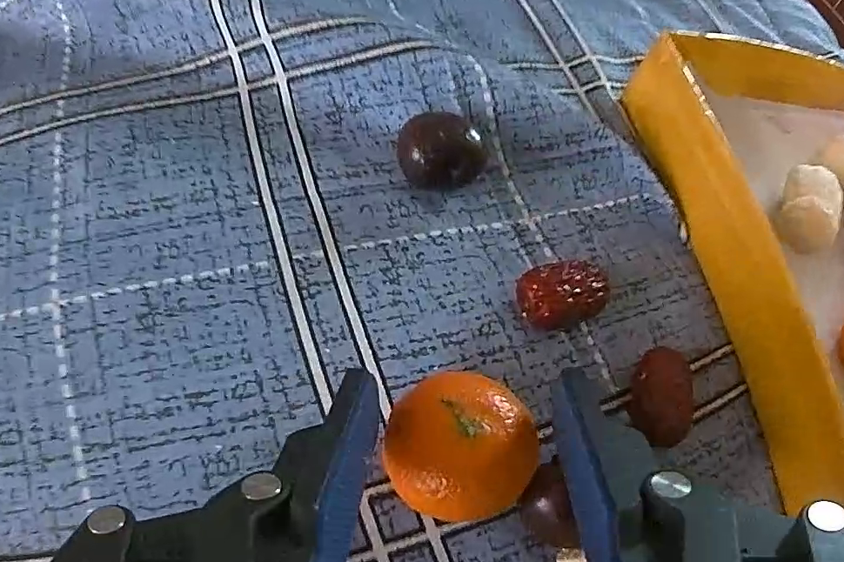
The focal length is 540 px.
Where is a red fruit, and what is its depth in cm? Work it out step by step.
Position in the image: (557, 295)
Edge pixels: (556, 262), (569, 326)
Apparent span = sqrt((569 - 556)^2 + (326 - 262)^2) = 65 px
Real span: about 2.0 cm
Depth = focal length * real span / apparent span = 540 * 2.0 / 65 = 16.6 cm
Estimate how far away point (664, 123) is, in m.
0.20
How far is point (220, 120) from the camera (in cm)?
16.8
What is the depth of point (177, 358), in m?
0.13
